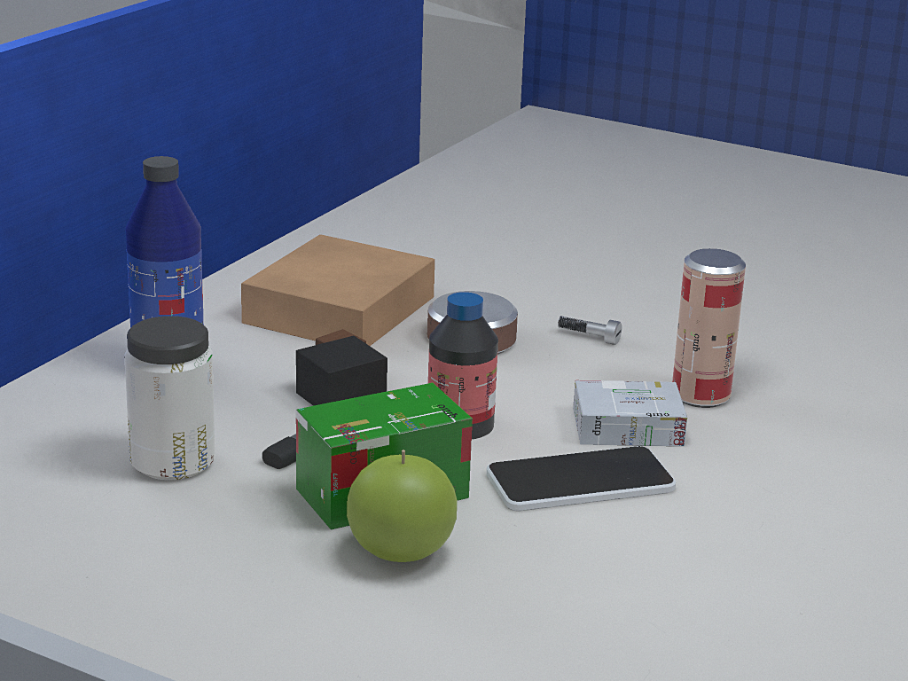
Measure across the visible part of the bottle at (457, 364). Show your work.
Actual size ≈ 5.7 cm
Edges: (428, 363), (496, 367)
Apparent size = √((496 - 428)² + (367 - 363)²) = 68 px
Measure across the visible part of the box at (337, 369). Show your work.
Actual size ≈ 8.2 cm
Edges: (296, 377), (386, 360)
Apparent size = √((386 - 296)² + (377 - 360)²) = 92 px
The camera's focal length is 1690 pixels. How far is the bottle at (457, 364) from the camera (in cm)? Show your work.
Distance = focal length · actual size / apparent size = 1690 · 5.7 / 68 = 141.7 cm
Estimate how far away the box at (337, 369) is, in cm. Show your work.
Distance = focal length · actual size / apparent size = 1690 · 8.2 / 92 = 150.6 cm
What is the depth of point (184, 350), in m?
1.307
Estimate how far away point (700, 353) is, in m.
1.477
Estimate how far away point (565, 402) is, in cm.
150.4
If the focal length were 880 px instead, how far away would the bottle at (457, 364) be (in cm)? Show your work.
Distance = focal length · actual size / apparent size = 880 · 5.7 / 68 = 73.8 cm
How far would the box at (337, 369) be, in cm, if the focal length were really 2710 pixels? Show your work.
Distance = focal length · actual size / apparent size = 2710 · 8.2 / 92 = 241.5 cm
